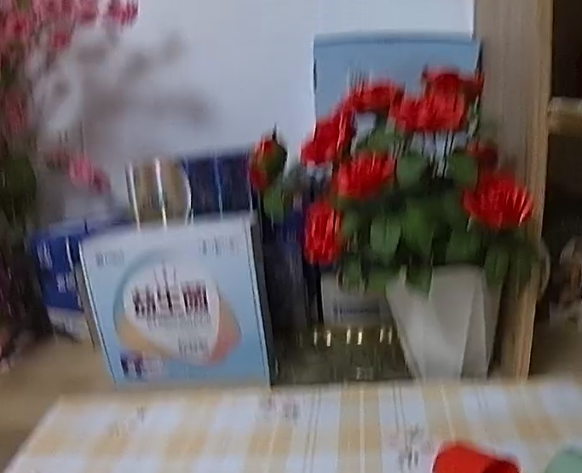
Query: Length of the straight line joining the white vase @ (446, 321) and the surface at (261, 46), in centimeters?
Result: around 61.4 cm
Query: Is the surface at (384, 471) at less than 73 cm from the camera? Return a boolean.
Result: true
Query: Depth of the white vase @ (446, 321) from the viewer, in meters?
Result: around 0.637 m
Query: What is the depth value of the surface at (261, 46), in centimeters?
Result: around 94.1 cm
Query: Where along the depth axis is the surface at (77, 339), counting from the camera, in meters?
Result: around 1.026 m
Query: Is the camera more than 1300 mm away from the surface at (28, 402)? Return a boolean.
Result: false
